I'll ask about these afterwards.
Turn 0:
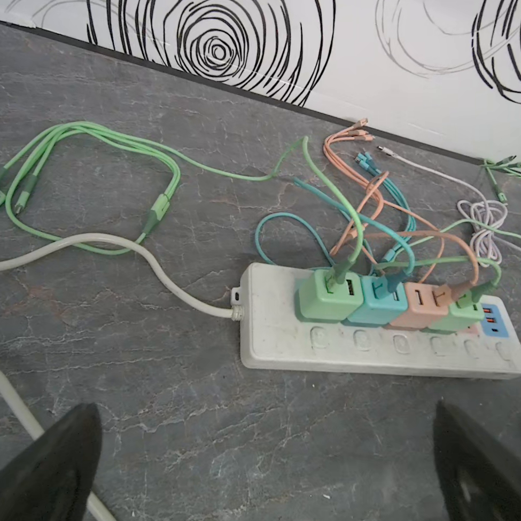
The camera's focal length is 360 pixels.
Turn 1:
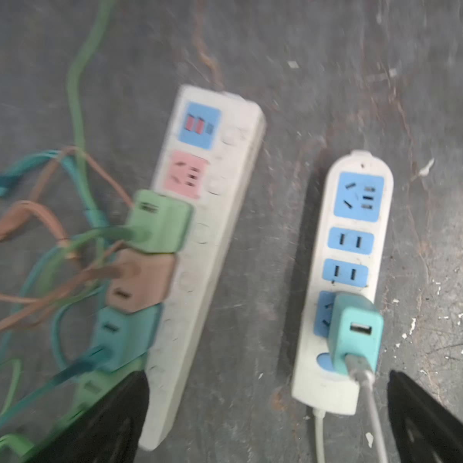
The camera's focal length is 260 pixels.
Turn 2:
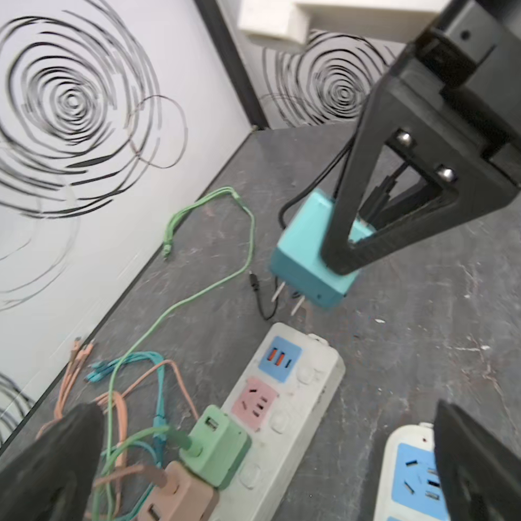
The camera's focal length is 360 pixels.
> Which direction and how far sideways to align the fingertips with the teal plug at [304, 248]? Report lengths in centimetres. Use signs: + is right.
+2.0
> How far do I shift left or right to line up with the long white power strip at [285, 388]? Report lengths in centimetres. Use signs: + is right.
+1.8
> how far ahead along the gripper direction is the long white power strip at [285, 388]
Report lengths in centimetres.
15.6
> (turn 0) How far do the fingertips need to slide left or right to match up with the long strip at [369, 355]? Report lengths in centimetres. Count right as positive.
+8.9
